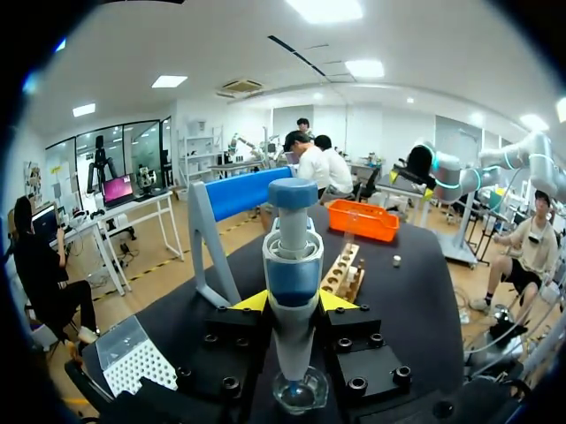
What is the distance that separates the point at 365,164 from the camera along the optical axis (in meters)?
3.993

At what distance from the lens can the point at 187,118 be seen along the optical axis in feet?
12.266

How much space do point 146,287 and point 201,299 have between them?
1520 mm

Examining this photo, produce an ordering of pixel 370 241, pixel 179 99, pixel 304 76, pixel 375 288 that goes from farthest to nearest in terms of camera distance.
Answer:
pixel 179 99
pixel 304 76
pixel 370 241
pixel 375 288

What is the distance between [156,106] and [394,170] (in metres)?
5.779

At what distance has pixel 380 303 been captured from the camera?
37.9 cm

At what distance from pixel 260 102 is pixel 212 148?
209.7 cm

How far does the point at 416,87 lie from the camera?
2.320 metres

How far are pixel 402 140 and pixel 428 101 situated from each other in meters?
1.544

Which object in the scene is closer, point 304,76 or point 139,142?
point 304,76

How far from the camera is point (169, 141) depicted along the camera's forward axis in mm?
4300

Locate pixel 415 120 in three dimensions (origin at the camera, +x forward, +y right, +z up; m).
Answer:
(3.768, 3.373, 2.743)

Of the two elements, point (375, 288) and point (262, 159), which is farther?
point (262, 159)

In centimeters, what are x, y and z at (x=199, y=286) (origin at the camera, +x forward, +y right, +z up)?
(39.0, -22.0, -15.8)

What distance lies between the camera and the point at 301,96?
13.961 ft

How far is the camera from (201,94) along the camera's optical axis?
11.578ft

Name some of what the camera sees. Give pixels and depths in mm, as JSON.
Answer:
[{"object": "pipette", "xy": [292, 256], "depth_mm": 79}]

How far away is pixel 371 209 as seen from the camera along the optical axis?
2.562 ft
